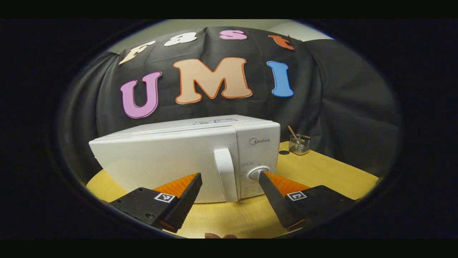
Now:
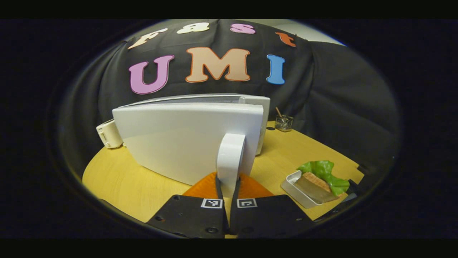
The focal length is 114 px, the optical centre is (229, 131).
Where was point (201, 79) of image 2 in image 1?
[194, 99]
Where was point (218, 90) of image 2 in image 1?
[217, 111]
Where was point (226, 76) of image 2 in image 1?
[223, 93]
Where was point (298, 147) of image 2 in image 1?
[318, 176]
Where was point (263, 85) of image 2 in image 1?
[269, 99]
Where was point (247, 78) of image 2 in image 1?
[249, 93]
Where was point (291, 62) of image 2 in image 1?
[295, 67]
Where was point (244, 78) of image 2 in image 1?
[245, 93]
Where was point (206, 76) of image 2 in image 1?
[199, 95]
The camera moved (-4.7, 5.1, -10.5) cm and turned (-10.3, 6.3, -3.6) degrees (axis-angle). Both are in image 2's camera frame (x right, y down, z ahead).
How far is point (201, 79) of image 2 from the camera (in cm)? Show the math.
In image 1: (194, 99)
Lens distortion: too large to triangulate
Depth by eye ≈ 52.0 cm
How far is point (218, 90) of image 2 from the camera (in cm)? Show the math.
In image 1: (217, 111)
Lens distortion: too large to triangulate
Depth by eye ≈ 57.4 cm
